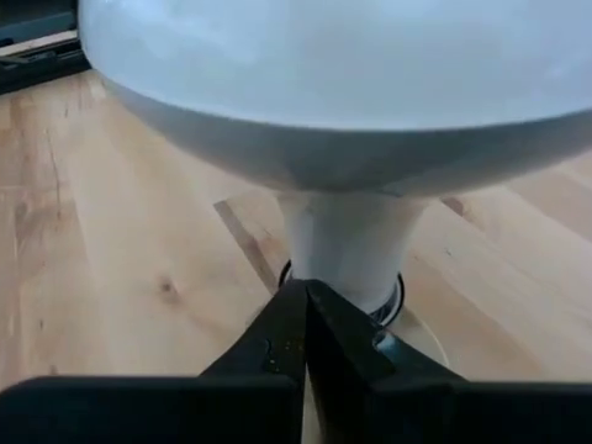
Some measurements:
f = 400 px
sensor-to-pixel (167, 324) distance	19.7 centimeters
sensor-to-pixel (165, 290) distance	21.2 centimeters
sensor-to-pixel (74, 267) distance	22.6 centimeters
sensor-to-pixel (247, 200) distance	26.2 centimeters
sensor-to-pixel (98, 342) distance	19.2 centimeters
